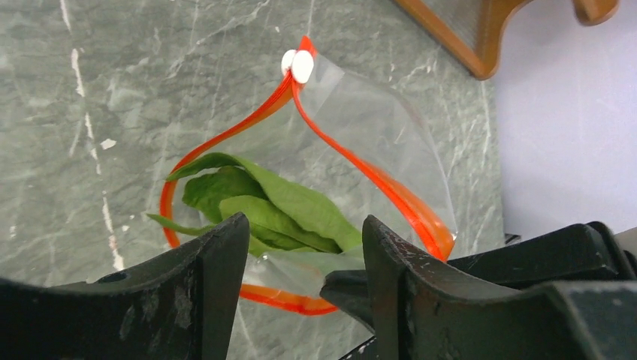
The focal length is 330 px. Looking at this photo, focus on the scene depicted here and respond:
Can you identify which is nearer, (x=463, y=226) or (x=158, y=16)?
(x=158, y=16)

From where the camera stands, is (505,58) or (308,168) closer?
(308,168)

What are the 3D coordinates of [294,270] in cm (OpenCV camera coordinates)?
(-1.4, 5.2, 19.1)

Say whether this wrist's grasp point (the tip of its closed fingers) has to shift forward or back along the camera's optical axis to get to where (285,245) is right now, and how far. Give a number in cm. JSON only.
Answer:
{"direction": "forward", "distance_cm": 5.1}

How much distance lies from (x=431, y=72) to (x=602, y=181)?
0.341 metres

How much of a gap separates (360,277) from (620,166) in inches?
22.09

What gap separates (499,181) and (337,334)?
422 millimetres

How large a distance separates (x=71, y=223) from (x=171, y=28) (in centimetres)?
15.9

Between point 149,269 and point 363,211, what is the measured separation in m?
0.307

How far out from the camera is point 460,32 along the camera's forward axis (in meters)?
0.493

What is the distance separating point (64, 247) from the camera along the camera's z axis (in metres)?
0.209

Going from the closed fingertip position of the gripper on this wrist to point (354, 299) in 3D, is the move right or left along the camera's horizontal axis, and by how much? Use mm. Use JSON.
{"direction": "right", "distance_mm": 24}

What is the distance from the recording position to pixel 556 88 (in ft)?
1.775

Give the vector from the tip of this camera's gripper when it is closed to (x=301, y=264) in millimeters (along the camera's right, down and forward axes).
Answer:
(-3, 31, 40)

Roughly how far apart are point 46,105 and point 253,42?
0.534 feet

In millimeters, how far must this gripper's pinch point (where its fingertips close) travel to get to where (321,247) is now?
53

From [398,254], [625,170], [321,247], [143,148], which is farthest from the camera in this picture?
[625,170]

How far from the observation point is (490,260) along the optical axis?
0.150 metres

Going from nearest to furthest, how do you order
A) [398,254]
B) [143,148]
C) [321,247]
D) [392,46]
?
1. [398,254]
2. [321,247]
3. [143,148]
4. [392,46]

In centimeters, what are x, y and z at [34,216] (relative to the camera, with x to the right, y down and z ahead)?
(-17.7, 2.1, 20.0)

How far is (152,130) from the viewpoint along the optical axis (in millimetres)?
240

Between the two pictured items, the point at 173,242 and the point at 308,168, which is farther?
the point at 308,168

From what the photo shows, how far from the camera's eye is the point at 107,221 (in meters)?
0.223

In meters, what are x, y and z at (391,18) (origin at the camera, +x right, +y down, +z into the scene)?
(0.092, -0.204, 0.402)

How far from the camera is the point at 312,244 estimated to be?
0.198 m

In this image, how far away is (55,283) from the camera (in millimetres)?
206

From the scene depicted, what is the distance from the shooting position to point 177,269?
8.2 centimetres
